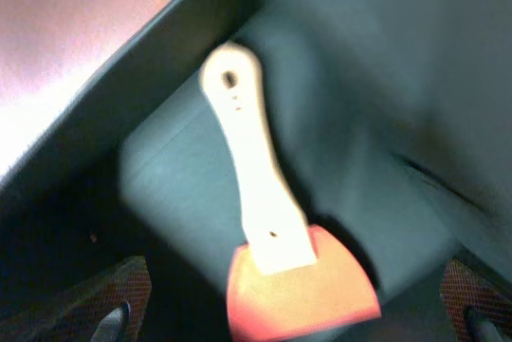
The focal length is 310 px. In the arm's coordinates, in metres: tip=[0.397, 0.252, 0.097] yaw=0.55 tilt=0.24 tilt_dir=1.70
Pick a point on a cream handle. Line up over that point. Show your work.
Cream handle: at (273, 218)
Spot straight below the gripper: (278, 199)
Offset right in the image ≈ -0.003 m
Offset up in the image ≈ -0.013 m
Image right, in the arm's axes = (cos(yaw), sin(yaw)) = (cos(0.55), sin(0.55)) = (0.853, 0.523)
Image up, in the arm's axes = (-sin(yaw), cos(yaw)) = (-0.523, 0.853)
Move = offset right × image right + offset up × image up = -0.003 × (0.853, 0.523) + (-0.013) × (-0.523, 0.853) = (0.004, -0.013) m
New position = tip + move = (0.397, 0.252) + (0.004, -0.013) = (0.401, 0.239) m
Distance to move = √(0.004² + (-0.013)²) = 0.014 m
Already lined up (within 0.02 m)? 0.014 < 0.02, so yes
